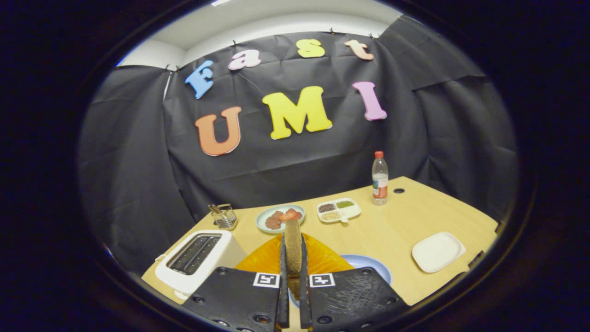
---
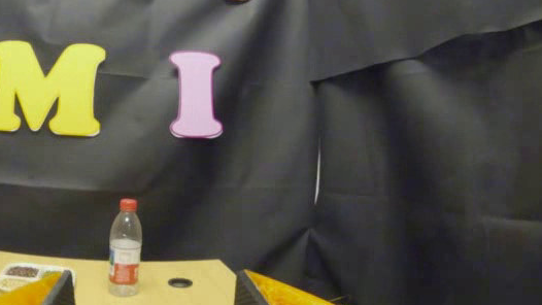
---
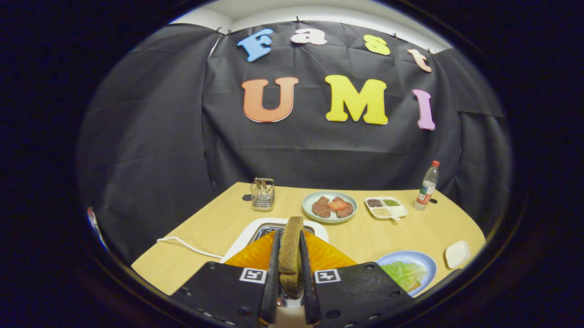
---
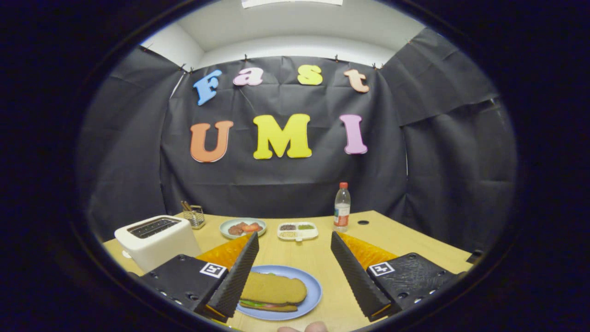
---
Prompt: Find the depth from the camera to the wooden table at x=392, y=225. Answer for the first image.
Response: 37.5 cm

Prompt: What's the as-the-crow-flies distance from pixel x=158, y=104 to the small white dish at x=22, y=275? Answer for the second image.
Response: 66.7 cm

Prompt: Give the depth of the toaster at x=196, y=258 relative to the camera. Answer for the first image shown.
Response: 15.6 cm

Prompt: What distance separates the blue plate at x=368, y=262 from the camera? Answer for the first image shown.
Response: 23.6 cm

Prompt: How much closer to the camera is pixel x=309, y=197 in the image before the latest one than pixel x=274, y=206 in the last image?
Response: 28.2 cm

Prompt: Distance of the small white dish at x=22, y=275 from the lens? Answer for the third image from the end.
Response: 50.2 cm

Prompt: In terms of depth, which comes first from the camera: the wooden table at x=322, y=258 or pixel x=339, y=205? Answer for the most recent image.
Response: the wooden table at x=322, y=258

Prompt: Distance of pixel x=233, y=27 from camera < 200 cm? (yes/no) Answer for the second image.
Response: yes

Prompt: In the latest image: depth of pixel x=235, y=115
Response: 85.9 cm

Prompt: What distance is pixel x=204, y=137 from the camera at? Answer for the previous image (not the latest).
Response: 70.7 cm

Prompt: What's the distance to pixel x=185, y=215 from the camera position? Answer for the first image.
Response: 70.1 cm

